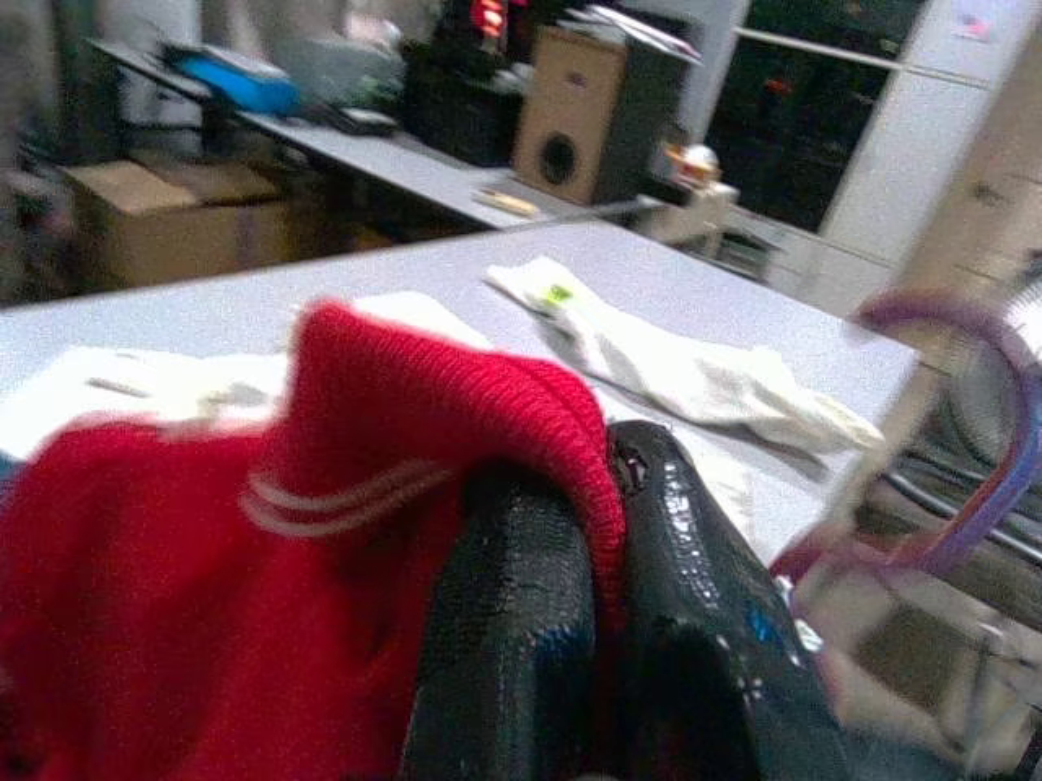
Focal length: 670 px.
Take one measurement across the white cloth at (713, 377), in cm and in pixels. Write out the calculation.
Actual size ≈ 50.2 cm
Opposite edges: (502, 291), (876, 445)
Size in the image = √((876 − 502)² + (445 − 291)²) = 404 px
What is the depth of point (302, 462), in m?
0.093
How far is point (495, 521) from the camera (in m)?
0.067
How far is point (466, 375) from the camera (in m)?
0.071
